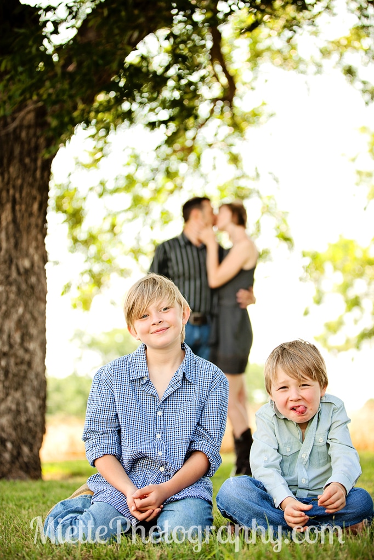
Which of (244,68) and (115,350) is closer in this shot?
(244,68)

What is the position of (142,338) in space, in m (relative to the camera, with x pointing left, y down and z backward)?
(0.21, 0.27, -2.73)

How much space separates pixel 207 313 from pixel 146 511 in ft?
7.99

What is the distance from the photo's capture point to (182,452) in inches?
100

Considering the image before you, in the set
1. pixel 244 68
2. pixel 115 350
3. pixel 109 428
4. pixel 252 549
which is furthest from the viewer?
pixel 115 350

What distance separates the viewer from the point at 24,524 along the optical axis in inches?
104

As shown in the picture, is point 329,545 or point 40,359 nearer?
point 329,545

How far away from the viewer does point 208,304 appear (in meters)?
4.64

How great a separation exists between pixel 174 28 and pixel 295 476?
402 centimetres

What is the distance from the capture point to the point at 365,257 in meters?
13.7

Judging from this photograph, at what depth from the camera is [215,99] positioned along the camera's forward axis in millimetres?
6836

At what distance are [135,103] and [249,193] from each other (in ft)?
10.2

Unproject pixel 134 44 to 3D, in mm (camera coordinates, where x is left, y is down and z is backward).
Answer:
(439, -1975, -4926)

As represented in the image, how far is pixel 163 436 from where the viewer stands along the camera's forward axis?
261cm

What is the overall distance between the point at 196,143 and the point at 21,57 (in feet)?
12.1

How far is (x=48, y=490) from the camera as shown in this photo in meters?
4.07

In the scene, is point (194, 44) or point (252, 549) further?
point (194, 44)

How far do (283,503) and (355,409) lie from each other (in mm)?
11433

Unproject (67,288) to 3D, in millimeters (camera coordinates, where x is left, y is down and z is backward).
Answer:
(1648, 113, -8086)

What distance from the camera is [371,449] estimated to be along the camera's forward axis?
9.12 m

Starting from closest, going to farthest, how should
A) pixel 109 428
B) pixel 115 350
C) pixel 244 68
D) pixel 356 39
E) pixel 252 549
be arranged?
pixel 252 549, pixel 109 428, pixel 356 39, pixel 244 68, pixel 115 350

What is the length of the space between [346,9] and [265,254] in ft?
11.8

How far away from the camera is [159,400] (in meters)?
2.68
